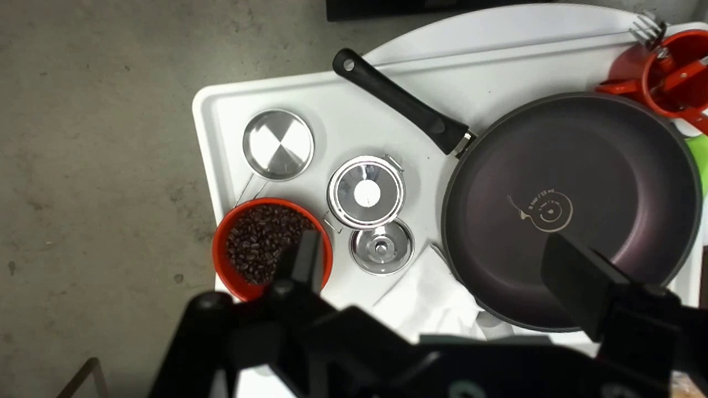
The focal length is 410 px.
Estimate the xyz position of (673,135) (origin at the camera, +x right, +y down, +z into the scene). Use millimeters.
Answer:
(363, -74, 462)

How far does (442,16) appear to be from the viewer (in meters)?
1.206

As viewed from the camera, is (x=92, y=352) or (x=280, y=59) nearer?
(x=280, y=59)

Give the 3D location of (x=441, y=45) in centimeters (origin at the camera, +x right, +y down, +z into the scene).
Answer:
(11.1, -19.8, 51.7)

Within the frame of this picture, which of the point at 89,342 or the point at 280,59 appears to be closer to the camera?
the point at 280,59

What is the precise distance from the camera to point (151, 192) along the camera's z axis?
54.96 inches

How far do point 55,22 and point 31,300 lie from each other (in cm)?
101.5

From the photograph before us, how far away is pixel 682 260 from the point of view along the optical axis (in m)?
0.485

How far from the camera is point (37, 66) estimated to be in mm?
1343

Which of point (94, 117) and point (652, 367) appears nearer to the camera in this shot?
point (652, 367)

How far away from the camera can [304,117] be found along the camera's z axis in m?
0.545

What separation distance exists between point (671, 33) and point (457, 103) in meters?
0.252

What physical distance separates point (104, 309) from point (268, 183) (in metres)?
1.329

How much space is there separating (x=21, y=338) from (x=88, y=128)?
2.967 ft

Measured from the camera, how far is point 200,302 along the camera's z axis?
0.343 feet

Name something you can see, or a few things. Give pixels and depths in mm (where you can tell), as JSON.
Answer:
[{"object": "central knob", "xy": [381, 250], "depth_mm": 576}, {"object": "wire handle", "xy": [260, 189]}, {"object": "tray", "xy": [207, 126], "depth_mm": 536}, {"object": "white cloth", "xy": [431, 299], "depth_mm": 559}, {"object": "black skillet", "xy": [553, 166], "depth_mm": 532}]

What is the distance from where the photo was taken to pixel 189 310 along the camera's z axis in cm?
10.3

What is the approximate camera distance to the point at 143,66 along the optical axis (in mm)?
1321
